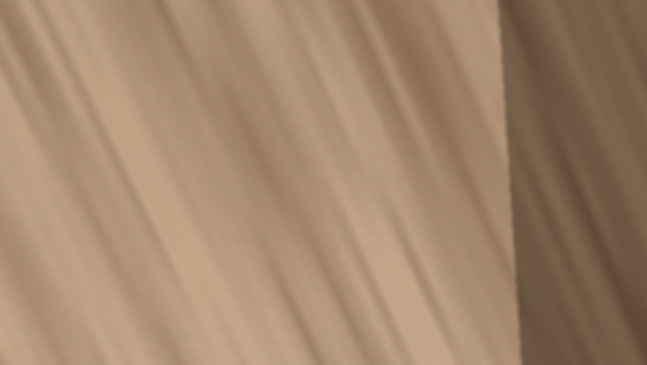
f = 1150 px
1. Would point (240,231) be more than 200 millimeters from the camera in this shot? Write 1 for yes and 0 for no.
0
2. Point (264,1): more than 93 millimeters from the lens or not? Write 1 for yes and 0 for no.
1
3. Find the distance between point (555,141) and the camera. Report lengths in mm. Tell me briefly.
It's about 124 millimeters away.
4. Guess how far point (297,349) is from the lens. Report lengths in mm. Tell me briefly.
The camera is 123 millimeters from point (297,349).
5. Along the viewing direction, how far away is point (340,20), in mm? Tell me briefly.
Around 120 millimeters.
